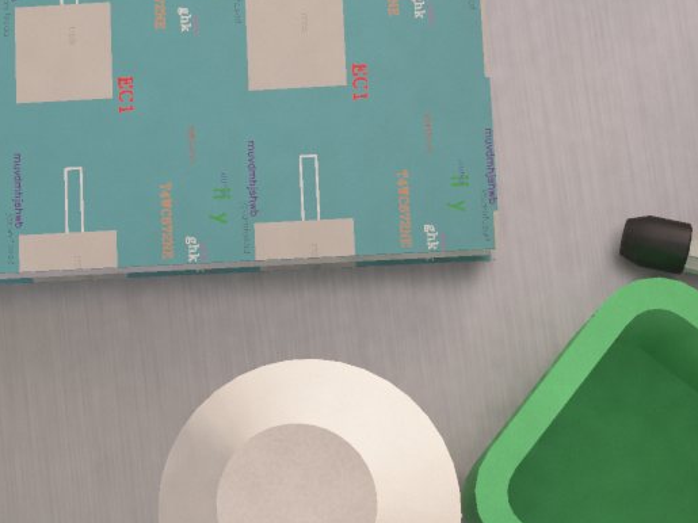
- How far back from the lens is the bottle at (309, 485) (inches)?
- 13.4 inches
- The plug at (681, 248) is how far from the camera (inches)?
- 20.6 inches
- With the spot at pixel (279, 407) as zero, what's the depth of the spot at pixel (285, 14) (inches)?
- 5.9 inches
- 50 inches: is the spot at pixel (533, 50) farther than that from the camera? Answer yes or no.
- No
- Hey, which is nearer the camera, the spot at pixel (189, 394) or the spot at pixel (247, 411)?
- The spot at pixel (247, 411)
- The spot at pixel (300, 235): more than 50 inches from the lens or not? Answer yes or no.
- No
